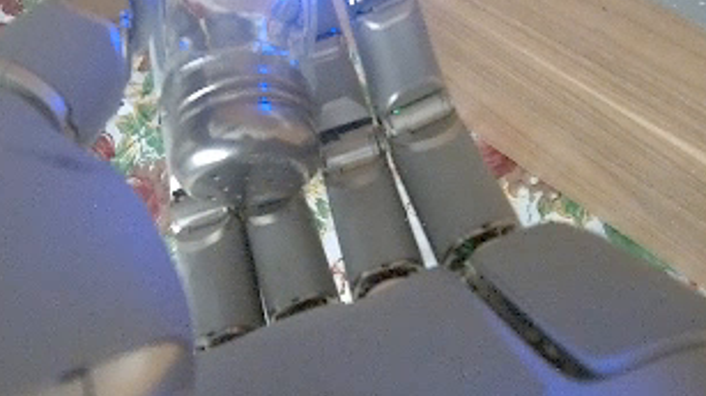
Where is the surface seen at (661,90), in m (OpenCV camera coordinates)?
(0.157, -0.052, 0.289)

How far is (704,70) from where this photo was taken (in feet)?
0.847

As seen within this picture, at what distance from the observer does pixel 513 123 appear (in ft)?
1.406

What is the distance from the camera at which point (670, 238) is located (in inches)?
16.76

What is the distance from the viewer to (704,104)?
278mm

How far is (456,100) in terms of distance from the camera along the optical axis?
460 mm

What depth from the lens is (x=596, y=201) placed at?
45.0 centimetres

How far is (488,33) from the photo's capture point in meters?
0.343

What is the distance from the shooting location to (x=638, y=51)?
27.5 cm

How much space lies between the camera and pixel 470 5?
0.328 m
